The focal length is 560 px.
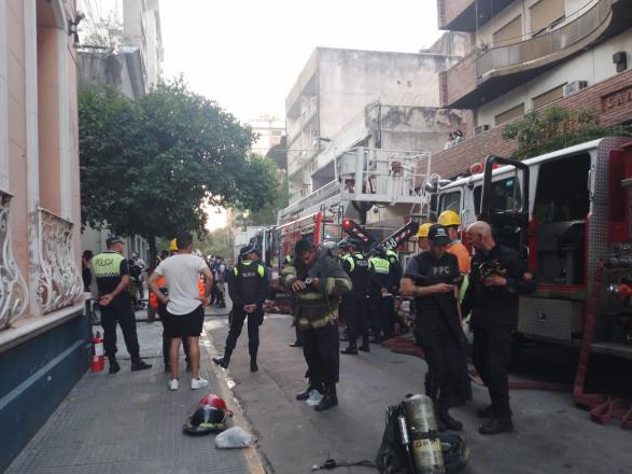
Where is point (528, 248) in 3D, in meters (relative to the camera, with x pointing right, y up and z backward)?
(2.48, -0.13, -6.59)

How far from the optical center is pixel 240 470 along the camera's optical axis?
4.01 metres

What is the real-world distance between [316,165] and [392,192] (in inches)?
917

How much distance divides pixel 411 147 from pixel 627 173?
2028cm

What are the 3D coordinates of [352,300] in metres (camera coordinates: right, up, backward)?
(0.55, -0.94, -8.43)

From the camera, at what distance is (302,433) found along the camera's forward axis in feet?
16.0

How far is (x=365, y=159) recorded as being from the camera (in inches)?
503

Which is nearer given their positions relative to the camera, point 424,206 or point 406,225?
point 406,225

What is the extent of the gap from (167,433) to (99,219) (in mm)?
10258

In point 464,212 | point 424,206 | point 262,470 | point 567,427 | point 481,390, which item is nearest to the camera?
point 262,470

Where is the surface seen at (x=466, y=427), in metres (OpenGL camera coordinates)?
(1.31, -1.65, -4.89)

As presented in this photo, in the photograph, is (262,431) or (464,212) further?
(464,212)

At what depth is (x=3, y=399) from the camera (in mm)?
4084

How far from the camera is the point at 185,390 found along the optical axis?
6.26 m

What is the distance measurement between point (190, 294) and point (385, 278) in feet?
13.4

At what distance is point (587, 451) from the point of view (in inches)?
167

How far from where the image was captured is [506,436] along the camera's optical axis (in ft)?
15.1

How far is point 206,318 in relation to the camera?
1501 cm

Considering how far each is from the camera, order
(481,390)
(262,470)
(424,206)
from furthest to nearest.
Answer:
(424,206)
(481,390)
(262,470)

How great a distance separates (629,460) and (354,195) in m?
9.05

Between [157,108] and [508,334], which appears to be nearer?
[508,334]

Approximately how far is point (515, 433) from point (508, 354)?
0.65 meters

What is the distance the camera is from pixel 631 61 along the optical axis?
13.8m
